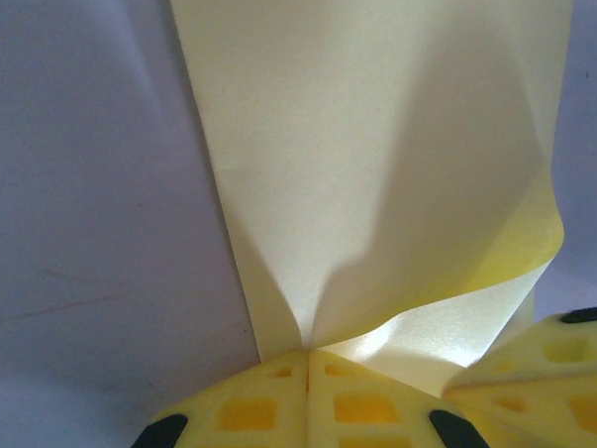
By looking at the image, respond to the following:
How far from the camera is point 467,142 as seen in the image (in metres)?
0.094

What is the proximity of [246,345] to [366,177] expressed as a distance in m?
0.044

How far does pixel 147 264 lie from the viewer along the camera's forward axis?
0.067m

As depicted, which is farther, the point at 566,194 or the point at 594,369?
the point at 566,194

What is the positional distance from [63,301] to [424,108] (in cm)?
7.9

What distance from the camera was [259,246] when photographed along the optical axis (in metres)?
0.076

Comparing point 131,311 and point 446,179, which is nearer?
point 131,311

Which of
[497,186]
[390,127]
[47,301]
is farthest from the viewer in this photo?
[497,186]

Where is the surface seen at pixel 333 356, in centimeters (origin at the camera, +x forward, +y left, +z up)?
(8.7, -0.8, -3.0)

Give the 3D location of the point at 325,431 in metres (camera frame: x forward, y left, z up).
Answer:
(0.058, -0.004, -0.031)

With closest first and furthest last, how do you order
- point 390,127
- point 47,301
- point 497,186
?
point 47,301 → point 390,127 → point 497,186

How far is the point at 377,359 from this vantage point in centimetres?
10.4

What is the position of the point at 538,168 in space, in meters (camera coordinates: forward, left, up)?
(0.111, -0.069, 0.016)

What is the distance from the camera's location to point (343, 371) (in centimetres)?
7.9

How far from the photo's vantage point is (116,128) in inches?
2.30

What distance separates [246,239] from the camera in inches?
2.94

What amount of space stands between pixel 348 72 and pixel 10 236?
62 mm

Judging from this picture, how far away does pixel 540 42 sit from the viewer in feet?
0.311

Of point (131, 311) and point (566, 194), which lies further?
point (566, 194)

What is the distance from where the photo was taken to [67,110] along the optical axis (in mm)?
55

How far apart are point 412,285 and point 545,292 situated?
0.070 metres

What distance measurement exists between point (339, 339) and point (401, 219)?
0.033 m

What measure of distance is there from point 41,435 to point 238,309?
40 millimetres
